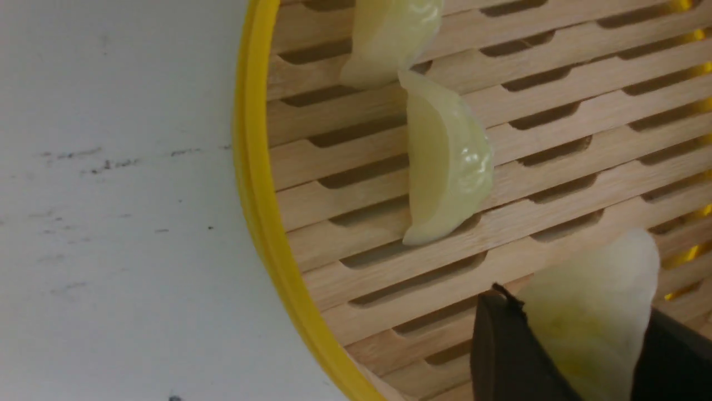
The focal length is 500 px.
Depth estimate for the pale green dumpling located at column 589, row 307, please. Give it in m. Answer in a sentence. Its depth is about 0.107 meters.
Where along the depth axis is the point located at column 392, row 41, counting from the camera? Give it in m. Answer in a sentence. It's 0.158 meters away.
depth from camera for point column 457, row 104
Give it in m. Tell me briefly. Maybe 0.164 meters.
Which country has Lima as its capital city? Lima is the capital city of Peru.
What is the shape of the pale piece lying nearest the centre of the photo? A crescent or half-moon
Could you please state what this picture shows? The picture shows pale dumpling-like pieces on a slatted wooden surface with a yellow rim, with a dark gripper at the lower edge.
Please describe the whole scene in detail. Several pale, translucent pieces resembling dumplings are visible, two of them resting on a slatted wooden surface with a yellow rim. Another pale piece is at the dark gripper near the bottom of the view. A light-coloured surface with dark marks lies to the left.
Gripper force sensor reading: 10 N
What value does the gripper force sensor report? 10 N
